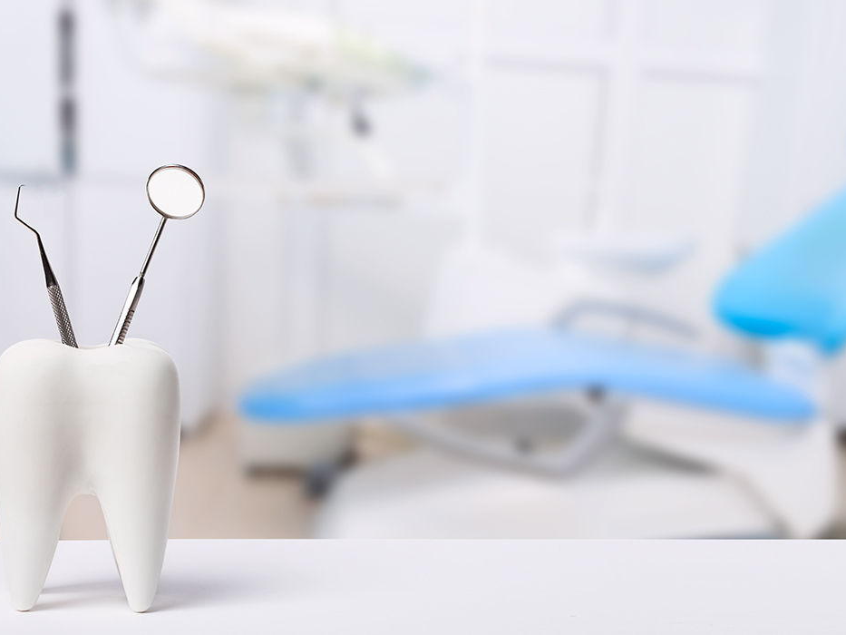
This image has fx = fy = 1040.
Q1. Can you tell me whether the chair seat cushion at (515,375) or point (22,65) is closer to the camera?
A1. the chair seat cushion at (515,375)

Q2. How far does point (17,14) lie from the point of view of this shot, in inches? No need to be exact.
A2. 115 inches

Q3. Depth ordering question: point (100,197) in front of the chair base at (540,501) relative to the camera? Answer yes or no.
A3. no

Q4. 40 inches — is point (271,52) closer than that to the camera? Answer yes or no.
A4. no

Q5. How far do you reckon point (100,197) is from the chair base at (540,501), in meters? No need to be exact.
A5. 1.78 meters

